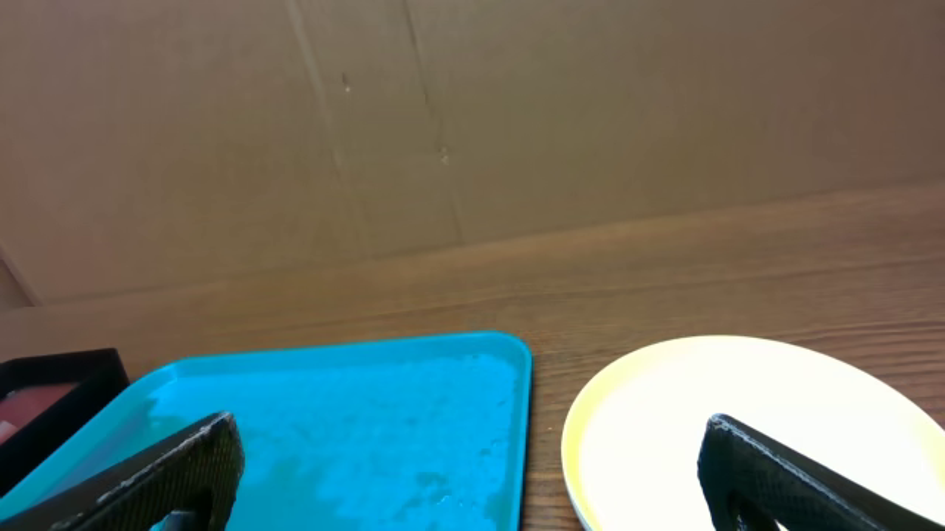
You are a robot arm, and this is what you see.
Q1. How far forward is the white plate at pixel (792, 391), measured from the fingertips along where the gripper points (centimetres)?
A1. 16.3 cm

Q2. State the lateral offset of the turquoise tray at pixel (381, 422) with respect to the gripper tips. (in centimetres)
A2. Left 6.8 cm

Q3. How far does the TCP still need to travel forward to reach the level of the turquoise tray (centimetres)?
A3. 21.4 cm

Q4. How much do the fingers need to go left or right to get in line with the white plate (centimetres)?
A4. Right 19.8 cm

